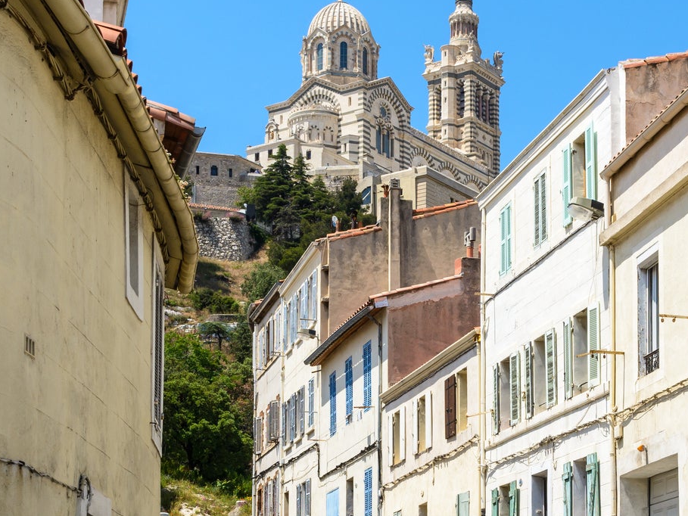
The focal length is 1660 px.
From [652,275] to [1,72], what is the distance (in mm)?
15729

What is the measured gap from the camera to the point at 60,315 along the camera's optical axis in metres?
11.0

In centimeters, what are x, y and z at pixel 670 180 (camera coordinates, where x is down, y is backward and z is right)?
(-107, -2260, 449)

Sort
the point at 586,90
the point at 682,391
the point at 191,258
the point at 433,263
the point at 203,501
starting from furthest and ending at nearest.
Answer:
the point at 203,501, the point at 433,263, the point at 586,90, the point at 682,391, the point at 191,258

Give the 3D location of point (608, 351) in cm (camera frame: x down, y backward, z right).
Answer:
(141, -2469, 396)

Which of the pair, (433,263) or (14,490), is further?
(433,263)

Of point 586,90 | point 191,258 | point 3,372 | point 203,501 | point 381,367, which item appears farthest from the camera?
point 203,501

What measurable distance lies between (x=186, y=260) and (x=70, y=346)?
739cm

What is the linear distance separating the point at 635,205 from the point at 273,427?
30.5 meters

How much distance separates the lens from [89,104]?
11965 mm

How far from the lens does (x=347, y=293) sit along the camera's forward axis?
146ft

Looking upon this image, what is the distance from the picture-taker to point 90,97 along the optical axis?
39.1 ft

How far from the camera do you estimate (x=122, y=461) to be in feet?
47.4

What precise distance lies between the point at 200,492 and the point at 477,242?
91.9 ft

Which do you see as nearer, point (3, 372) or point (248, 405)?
point (3, 372)

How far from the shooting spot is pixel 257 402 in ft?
186

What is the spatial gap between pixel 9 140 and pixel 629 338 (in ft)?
52.8

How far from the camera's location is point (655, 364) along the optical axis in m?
23.7

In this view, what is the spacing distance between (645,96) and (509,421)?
7693mm

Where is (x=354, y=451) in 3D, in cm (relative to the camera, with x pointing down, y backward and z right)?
(482, -4144, 27)

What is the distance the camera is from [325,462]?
4499 cm

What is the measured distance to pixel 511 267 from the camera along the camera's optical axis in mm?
30533

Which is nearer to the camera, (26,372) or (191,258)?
(26,372)
